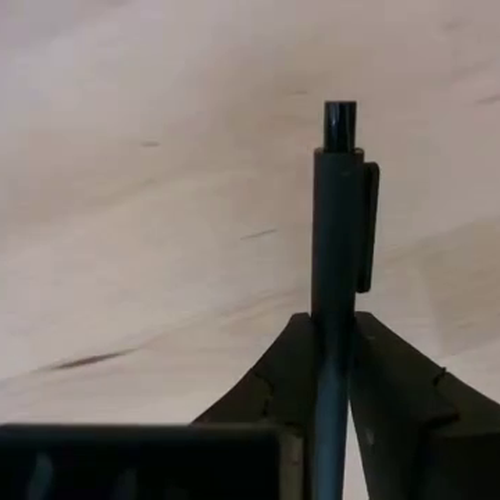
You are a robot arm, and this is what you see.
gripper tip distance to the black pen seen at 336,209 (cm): 3.4
